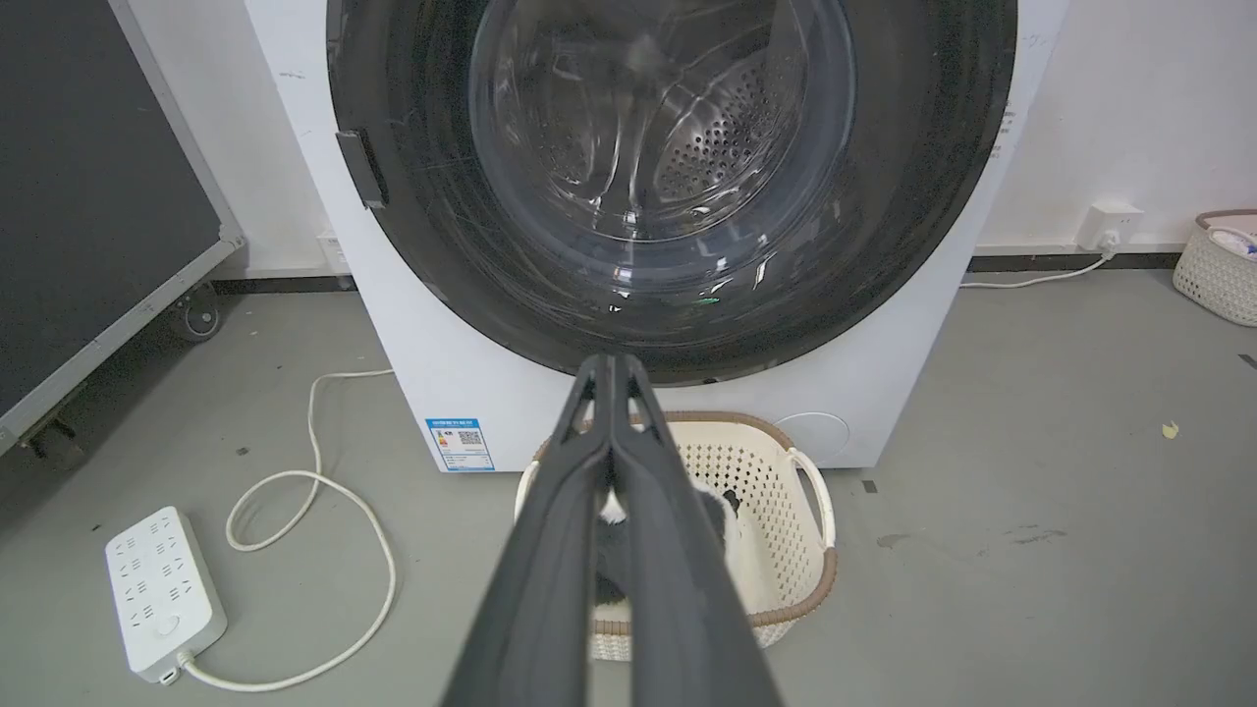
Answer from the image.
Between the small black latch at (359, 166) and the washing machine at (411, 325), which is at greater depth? washing machine
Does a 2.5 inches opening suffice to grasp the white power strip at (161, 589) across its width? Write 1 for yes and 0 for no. 0
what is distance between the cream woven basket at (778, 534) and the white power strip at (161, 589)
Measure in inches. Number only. 29.7
